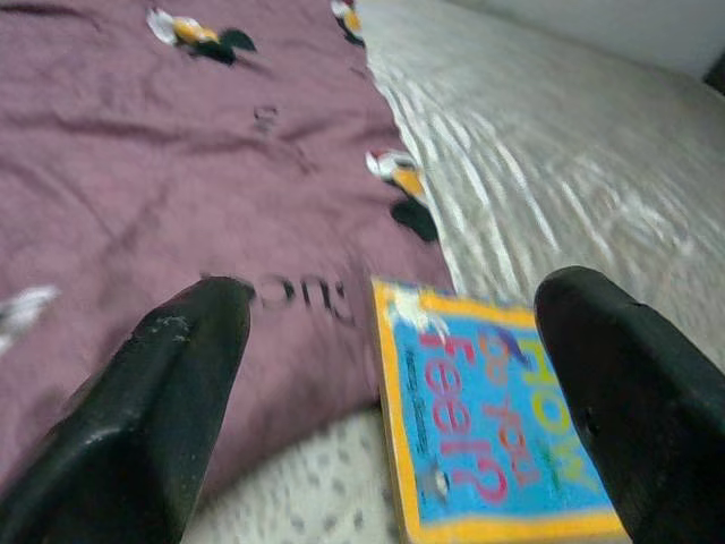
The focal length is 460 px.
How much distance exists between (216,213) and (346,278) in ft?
0.310

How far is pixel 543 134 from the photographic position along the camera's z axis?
0.745 meters

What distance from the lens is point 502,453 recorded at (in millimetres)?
285

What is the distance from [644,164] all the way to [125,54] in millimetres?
793

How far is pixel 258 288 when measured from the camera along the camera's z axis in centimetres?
25.7

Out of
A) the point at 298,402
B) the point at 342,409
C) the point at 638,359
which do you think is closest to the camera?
the point at 638,359

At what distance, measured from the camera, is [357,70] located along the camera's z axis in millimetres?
656

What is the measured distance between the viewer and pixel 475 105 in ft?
2.455

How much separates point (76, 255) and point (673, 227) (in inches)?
27.80

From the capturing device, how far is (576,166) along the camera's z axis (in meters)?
0.691

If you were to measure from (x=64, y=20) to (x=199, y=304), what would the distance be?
0.610 meters

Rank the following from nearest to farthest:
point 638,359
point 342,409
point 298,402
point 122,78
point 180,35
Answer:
point 638,359 → point 298,402 → point 342,409 → point 122,78 → point 180,35

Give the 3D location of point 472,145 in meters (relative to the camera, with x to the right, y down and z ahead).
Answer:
(0.150, -0.172, 0.637)

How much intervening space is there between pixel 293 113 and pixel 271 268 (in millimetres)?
280

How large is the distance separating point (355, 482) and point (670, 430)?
226 millimetres

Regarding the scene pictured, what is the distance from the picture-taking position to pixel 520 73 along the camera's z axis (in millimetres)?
965

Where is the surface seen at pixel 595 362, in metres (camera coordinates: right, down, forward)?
(0.040, 0.016, 0.080)

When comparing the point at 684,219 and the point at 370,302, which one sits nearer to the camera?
the point at 370,302

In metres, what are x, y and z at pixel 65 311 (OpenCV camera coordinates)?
(-0.135, 0.018, 0.208)

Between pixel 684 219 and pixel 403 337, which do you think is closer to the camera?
pixel 403 337

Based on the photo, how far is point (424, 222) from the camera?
1.436 ft

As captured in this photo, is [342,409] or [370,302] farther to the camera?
[370,302]

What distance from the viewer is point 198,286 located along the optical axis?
9.2 centimetres
